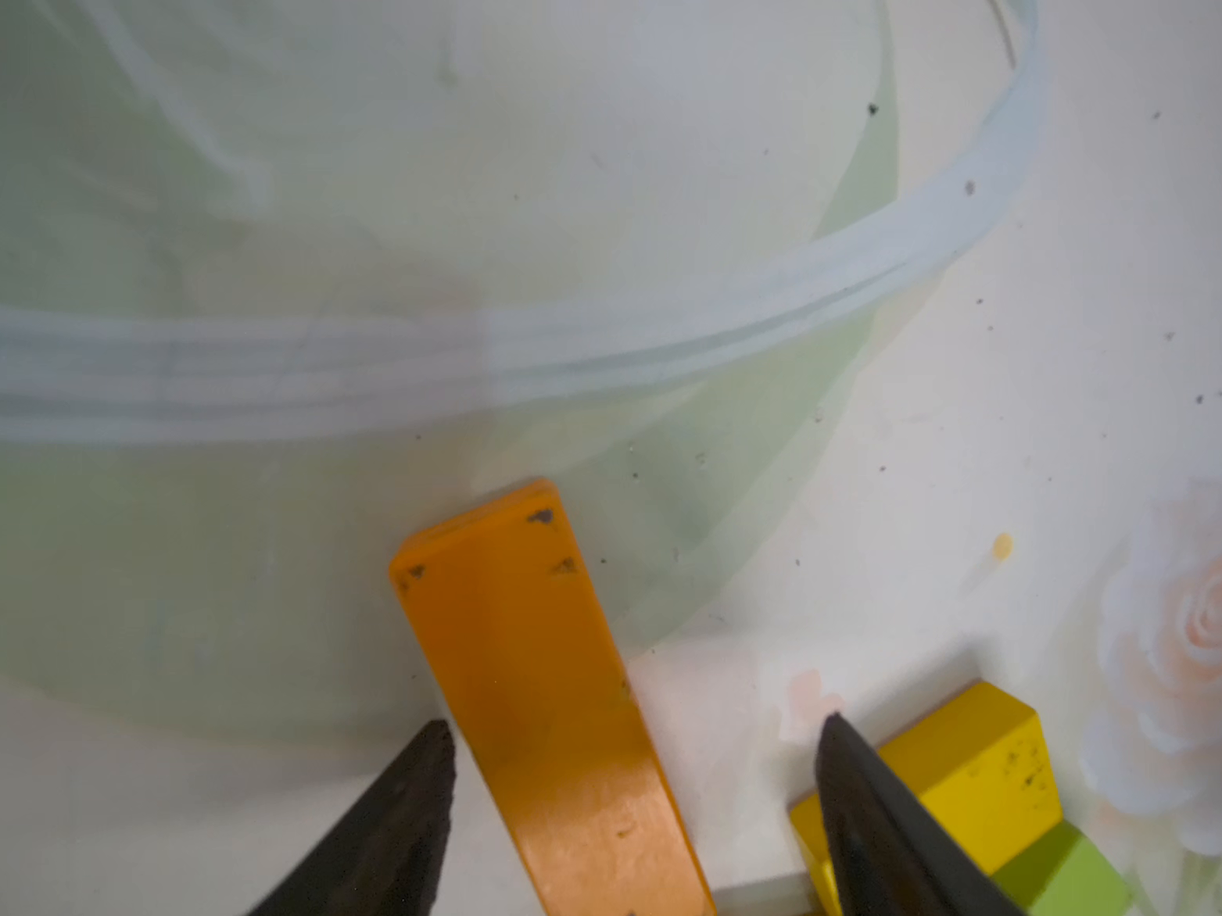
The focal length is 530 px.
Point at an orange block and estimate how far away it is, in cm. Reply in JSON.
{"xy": [488, 577], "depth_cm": 8.9}
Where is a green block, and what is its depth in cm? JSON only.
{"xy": [1061, 881], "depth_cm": 13.3}
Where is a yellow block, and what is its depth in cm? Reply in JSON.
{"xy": [967, 760], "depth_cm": 12.4}
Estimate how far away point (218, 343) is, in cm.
8.8
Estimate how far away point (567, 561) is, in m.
0.09
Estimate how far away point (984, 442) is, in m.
0.13
